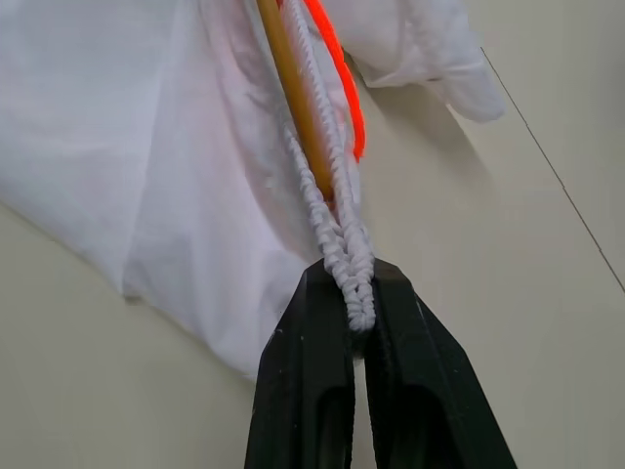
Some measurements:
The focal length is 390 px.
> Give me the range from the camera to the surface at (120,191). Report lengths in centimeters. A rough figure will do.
18 cm
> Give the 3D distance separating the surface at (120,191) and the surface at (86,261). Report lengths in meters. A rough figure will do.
0.03 m
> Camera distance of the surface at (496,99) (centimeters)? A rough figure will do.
23 cm
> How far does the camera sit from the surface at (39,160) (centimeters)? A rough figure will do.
17 cm
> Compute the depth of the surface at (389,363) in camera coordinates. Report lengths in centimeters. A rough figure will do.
6 cm
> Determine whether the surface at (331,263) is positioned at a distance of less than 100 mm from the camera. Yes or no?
yes
